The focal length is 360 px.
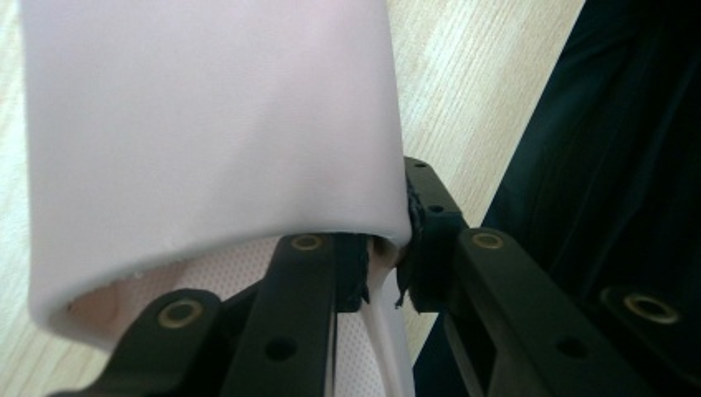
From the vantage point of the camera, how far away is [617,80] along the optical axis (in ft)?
0.70

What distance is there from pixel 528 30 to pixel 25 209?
0.667 feet

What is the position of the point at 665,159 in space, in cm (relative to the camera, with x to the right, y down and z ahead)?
(16.0, -2.0, 18.1)

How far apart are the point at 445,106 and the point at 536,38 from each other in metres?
0.05

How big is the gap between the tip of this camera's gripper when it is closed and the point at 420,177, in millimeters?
16

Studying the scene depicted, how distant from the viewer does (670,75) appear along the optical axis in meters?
0.20

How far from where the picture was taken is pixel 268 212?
8.8 cm

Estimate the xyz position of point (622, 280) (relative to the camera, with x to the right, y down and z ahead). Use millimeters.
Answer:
(142, 43, 186)

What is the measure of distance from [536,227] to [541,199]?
1.7cm

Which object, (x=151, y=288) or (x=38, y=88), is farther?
(x=151, y=288)

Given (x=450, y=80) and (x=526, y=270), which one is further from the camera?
(x=450, y=80)

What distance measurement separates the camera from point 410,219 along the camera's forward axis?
0.10 meters

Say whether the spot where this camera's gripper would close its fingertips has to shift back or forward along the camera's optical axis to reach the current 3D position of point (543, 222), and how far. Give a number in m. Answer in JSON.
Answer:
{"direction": "forward", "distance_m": 0.105}

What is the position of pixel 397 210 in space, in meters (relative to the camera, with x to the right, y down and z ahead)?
(0.012, 0.003, 0.095)

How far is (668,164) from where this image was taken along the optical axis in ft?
0.59

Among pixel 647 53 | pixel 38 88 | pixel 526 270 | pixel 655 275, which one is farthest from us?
pixel 647 53

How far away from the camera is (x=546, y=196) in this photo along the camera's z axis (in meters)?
0.21

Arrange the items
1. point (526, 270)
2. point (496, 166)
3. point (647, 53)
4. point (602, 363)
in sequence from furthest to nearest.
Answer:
point (647, 53), point (496, 166), point (526, 270), point (602, 363)

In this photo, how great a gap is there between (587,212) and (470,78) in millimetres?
111

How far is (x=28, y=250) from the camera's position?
0.12 meters

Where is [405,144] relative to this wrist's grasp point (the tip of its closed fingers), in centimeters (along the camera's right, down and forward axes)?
(1.8, -1.7, 3.8)

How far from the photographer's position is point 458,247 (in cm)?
8.0

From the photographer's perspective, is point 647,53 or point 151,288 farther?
point 647,53

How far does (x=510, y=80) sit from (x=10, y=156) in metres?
0.19

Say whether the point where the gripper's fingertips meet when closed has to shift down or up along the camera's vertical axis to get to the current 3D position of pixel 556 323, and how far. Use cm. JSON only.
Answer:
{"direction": "down", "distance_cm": 2.4}

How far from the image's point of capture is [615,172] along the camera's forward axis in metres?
0.19
